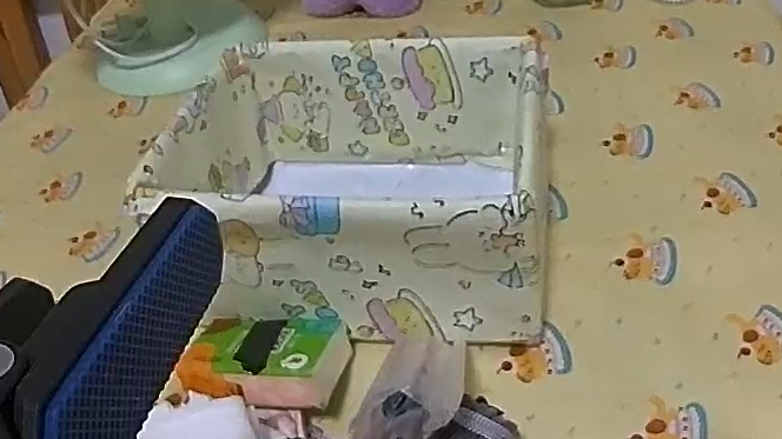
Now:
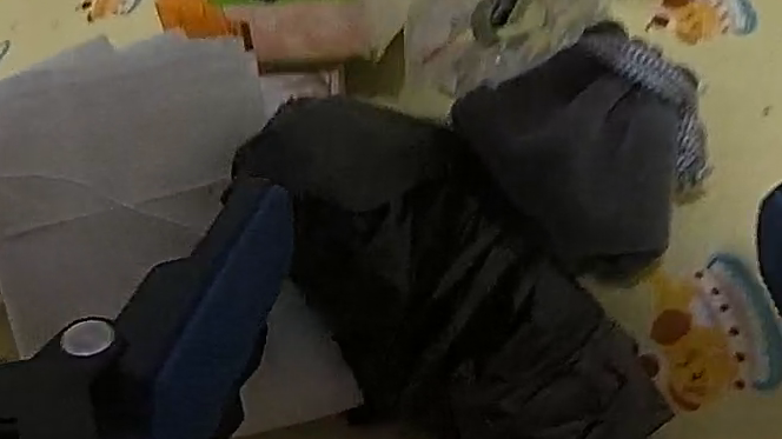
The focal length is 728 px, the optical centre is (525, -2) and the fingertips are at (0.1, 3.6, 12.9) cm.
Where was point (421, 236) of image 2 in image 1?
out of view
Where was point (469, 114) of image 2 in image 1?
out of view
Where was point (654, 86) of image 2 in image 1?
[489, 436]
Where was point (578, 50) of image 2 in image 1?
[443, 426]
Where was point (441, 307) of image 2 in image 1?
out of view
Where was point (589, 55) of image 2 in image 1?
[449, 420]
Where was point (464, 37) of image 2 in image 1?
[376, 415]
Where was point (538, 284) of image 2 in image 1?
out of view
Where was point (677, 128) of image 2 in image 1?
out of view
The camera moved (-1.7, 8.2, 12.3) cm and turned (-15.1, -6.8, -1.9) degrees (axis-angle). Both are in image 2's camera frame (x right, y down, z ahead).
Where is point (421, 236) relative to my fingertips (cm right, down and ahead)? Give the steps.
In image 1: out of view, so can't triangulate
Estimated depth ≈ 12.4 cm
Right of the camera ≈ -1.9 cm
Down from the camera ≈ 4.2 cm
From the fingertips = (right, down, depth) - fingertips = (-1.9, 4.2, 12.4) - (0.1, 3.6, 12.9) = (-2.0, 0.6, -0.5) cm
Between the fingers? yes
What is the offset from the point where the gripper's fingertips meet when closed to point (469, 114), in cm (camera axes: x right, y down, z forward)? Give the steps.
In image 1: out of view, so can't triangulate
Estimated depth ≈ 16.3 cm
Right of the camera = (x - centre x) × depth / focal length = (469 - 525) × 16.3 / 728 = -1.3 cm
Down from the camera = (y - centre y) × depth / focal length = (114 - (-2)) × 16.3 / 728 = 2.6 cm
From the fingertips = (right, down, depth) - fingertips = (-1.3, 2.6, 16.3) - (0.1, 3.6, 12.9) = (-1.4, -1.0, 3.4) cm
Between the fingers? no
